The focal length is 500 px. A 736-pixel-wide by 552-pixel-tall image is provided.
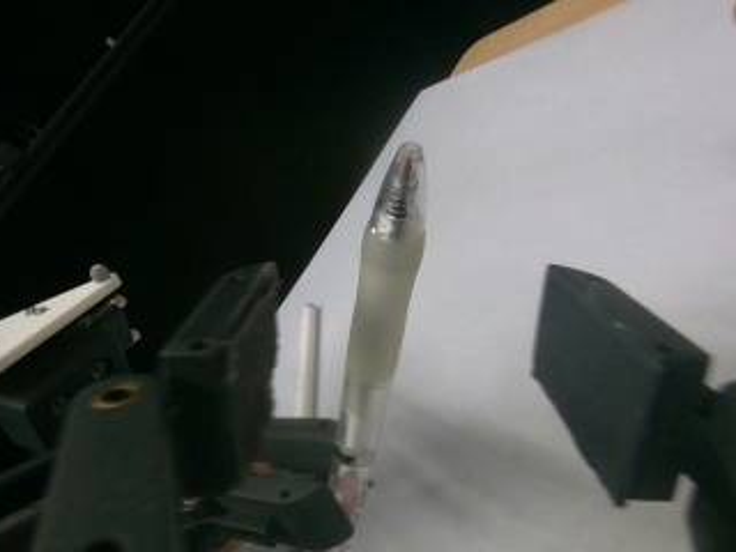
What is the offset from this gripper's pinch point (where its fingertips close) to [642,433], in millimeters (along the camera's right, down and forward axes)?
(32, 16, -42)

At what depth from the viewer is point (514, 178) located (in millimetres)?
343

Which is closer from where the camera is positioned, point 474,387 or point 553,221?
point 474,387

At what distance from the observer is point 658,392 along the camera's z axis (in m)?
0.07

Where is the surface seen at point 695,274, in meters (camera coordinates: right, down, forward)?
(0.133, 0.000, 0.205)

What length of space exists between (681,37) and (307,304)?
1.082 ft

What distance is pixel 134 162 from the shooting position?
938mm

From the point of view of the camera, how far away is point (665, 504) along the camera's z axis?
0.545ft

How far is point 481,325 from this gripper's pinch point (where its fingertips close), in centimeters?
18.1

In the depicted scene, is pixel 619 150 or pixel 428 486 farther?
pixel 619 150

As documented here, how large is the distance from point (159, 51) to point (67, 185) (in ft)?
1.04

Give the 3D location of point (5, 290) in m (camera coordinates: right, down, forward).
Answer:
(-0.625, 0.026, 0.844)

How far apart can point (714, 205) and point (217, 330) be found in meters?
0.23

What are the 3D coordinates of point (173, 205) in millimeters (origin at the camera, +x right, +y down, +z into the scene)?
(-382, -138, 974)

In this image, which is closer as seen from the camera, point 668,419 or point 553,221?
point 668,419

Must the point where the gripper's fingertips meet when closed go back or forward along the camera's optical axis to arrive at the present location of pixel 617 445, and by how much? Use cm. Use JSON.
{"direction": "back", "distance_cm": 3.7}

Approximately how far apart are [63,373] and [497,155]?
1.030 ft

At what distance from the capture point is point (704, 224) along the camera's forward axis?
21.6 cm

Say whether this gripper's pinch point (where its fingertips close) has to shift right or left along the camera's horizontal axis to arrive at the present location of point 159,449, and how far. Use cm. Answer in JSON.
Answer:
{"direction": "left", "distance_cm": 3.0}

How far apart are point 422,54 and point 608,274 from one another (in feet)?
3.92

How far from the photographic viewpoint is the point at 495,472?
0.22 meters

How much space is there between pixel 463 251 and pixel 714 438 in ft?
0.91

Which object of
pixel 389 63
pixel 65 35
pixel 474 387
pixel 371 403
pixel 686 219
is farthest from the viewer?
pixel 389 63

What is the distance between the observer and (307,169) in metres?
1.11

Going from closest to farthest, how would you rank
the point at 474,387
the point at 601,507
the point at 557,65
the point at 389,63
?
the point at 601,507 → the point at 474,387 → the point at 557,65 → the point at 389,63

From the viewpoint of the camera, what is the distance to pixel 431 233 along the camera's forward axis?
383 millimetres

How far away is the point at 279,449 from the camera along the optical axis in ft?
0.53
